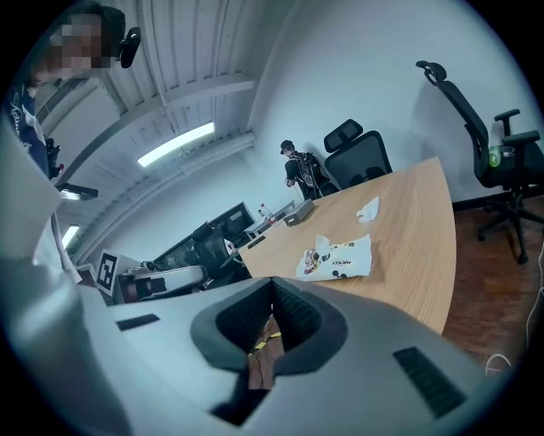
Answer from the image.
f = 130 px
- camera range to point x=175, y=253: 2.6 m
- camera depth of point x=251, y=211: 3.2 m
- more distant: point x=296, y=132 or point x=327, y=140: Point x=296, y=132
- point x=327, y=140 / point x=206, y=180 distance: 2.9 m
- point x=195, y=190 depth value: 2.8 m
- point x=206, y=180 observed depth: 2.9 m
- point x=330, y=141 range from camera: 1.0 m
